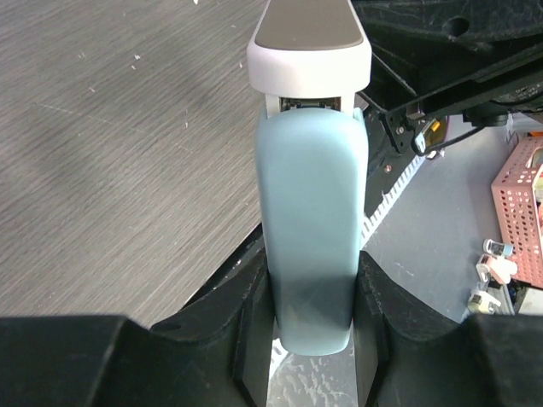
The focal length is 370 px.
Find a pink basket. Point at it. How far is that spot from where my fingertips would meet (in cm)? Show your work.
Where the fingertips would meet: at (311, 251), depth ≈ 14.9 cm
Pink basket: at (522, 219), depth ≈ 74.7 cm
Ahead = object depth - fingertip depth = 74.7 - 14.9 = 59.8 cm
Right of the fingertips ≈ 41.9 cm
Down from the fingertips ≈ 0.8 cm
Total distance = √(ahead² + right² + down²) = √(59.8² + 41.9² + 0.8²) = 73.0 cm
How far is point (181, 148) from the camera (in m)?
0.306
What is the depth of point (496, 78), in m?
0.170
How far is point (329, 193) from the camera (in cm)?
9.3
